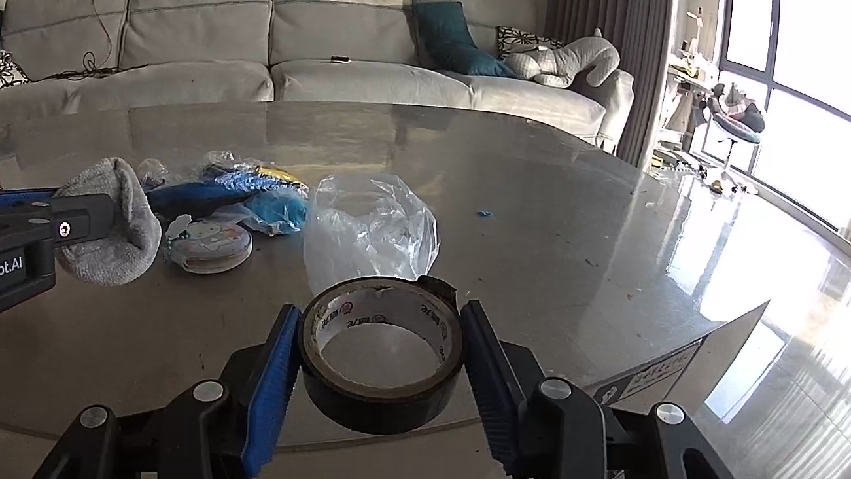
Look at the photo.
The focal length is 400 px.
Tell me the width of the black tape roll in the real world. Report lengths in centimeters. roughly 4.4 centimetres
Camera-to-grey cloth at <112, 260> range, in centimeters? roughly 13.3 centimetres
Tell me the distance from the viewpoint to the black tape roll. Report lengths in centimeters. roughly 12.5 centimetres
